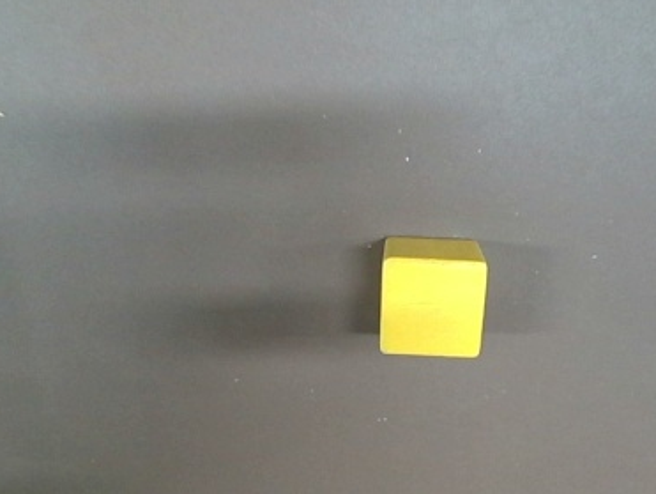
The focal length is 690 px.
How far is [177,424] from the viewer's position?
413mm

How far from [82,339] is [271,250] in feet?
0.409

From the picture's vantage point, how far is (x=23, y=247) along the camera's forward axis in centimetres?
39.7

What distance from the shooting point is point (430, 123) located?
1.169 ft

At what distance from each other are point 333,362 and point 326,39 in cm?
17.4

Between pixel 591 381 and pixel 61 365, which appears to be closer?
pixel 591 381

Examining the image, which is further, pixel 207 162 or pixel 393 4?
pixel 207 162

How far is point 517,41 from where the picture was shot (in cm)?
34.2

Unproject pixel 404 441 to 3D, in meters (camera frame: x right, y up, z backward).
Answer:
(0.045, -0.116, -0.399)

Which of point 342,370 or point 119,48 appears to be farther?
point 342,370

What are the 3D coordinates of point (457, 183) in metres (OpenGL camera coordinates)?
(0.069, 0.033, -0.362)

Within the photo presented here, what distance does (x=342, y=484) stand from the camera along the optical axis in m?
0.410

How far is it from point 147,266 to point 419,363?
16.2 centimetres

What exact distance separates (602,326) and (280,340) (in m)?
0.182

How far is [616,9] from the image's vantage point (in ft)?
1.091

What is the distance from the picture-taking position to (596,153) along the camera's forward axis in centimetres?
34.9

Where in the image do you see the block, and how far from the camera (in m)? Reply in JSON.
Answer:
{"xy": [434, 298], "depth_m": 0.329}

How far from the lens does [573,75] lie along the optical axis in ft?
1.123
